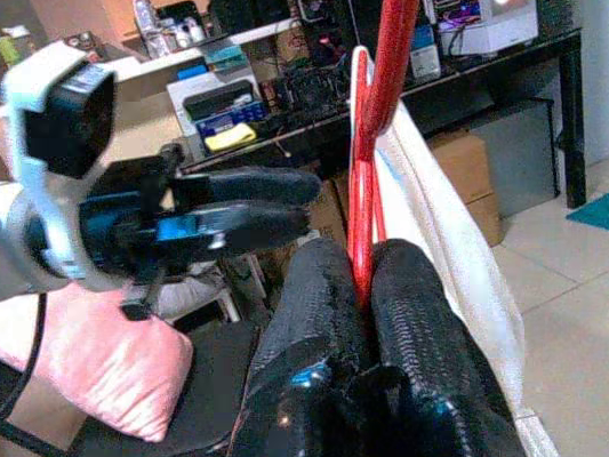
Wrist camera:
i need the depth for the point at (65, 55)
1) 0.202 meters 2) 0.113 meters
1

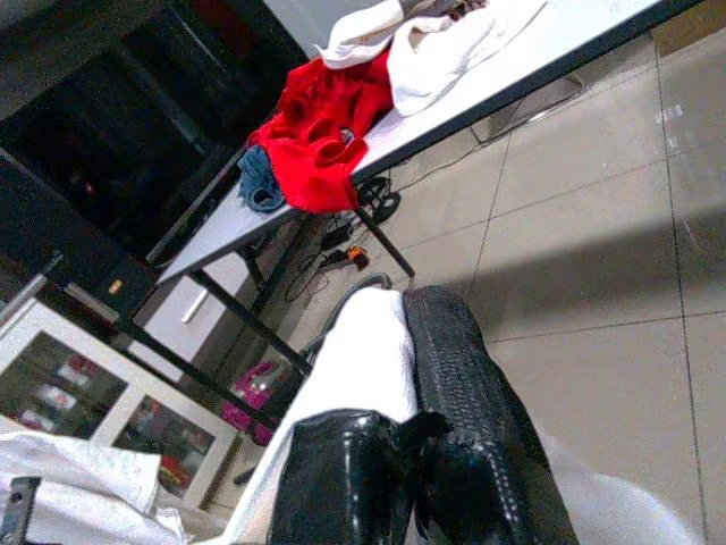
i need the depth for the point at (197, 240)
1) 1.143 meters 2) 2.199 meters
1

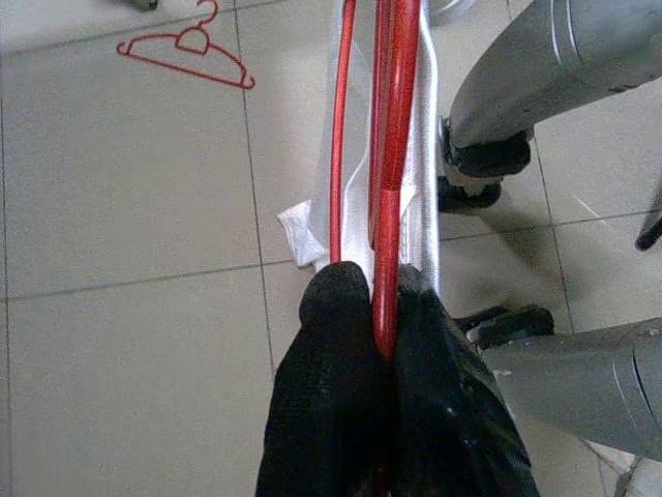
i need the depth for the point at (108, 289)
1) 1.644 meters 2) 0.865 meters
2

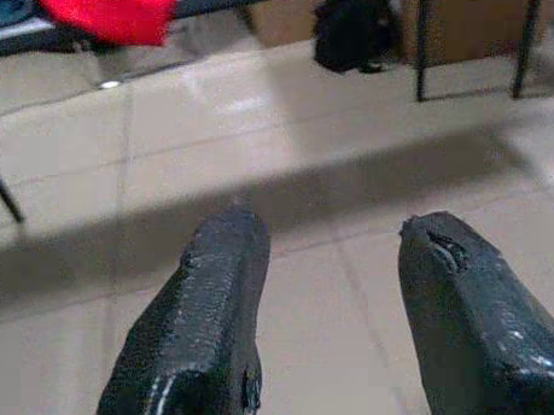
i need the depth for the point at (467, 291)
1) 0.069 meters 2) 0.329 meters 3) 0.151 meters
1

